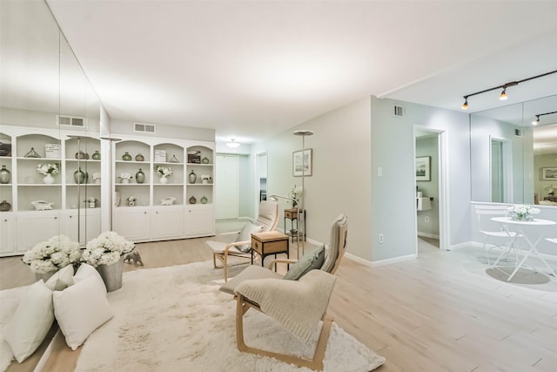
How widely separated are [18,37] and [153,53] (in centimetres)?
117

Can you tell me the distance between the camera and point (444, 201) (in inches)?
174

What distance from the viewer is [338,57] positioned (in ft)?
8.36

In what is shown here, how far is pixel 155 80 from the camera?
3160 millimetres

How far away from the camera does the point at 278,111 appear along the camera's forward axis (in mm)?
4562

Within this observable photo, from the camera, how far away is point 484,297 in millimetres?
2668

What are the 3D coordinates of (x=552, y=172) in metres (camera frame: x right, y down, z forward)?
(4.27, -0.20, 3.93)

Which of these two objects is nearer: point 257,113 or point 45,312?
point 45,312

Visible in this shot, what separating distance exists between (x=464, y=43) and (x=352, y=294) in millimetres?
2662

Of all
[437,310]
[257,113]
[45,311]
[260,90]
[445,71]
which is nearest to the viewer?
[45,311]

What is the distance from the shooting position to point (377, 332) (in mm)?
2043

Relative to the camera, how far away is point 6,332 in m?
1.35

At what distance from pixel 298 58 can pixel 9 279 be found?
2752 mm

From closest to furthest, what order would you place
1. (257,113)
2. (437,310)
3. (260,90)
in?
(437,310) → (260,90) → (257,113)

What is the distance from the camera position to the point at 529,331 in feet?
6.76

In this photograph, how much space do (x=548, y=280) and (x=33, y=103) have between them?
211 inches

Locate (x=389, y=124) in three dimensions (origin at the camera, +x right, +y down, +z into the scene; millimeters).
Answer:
(1660, -924, 3770)

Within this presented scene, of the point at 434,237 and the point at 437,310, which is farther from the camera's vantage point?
the point at 434,237

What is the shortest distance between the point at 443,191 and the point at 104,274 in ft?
17.0

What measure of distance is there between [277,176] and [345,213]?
270cm

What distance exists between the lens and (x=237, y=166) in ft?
27.2

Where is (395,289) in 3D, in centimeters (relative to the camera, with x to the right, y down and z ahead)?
(133, 118, 287)

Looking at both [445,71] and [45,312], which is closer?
[45,312]
